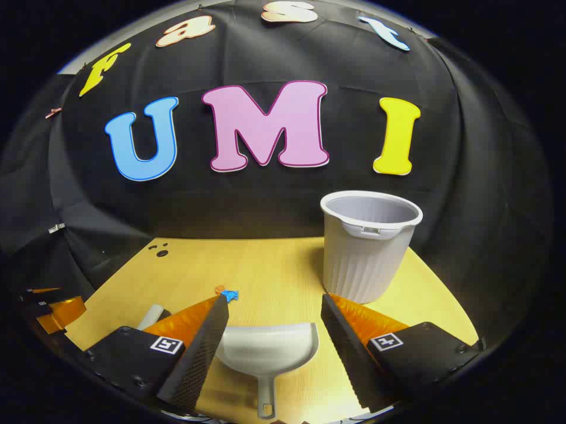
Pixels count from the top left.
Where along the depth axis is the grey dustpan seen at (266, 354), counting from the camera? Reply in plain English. The depth of the grey dustpan seen at (266, 354) is 11 in.
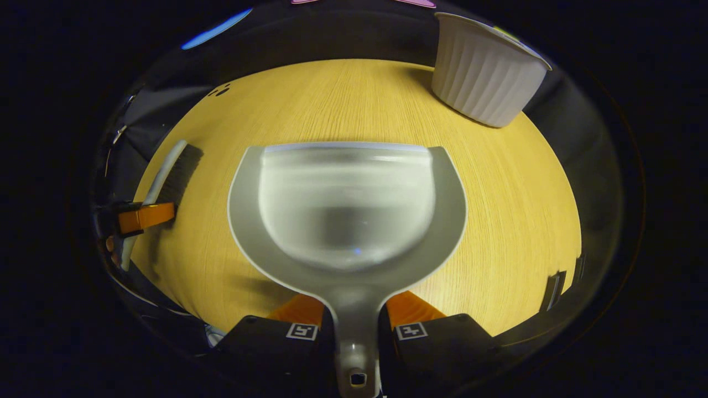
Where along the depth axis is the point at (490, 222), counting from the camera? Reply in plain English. The depth of the point at (490, 222) is 6 in.
